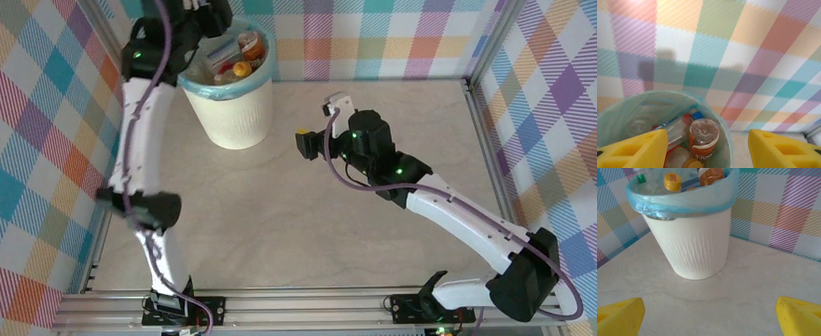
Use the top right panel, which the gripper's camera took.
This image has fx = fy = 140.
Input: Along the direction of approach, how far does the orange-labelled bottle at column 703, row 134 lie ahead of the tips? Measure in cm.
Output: roughly 12.3 cm
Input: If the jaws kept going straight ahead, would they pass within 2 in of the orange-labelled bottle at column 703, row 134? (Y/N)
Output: N
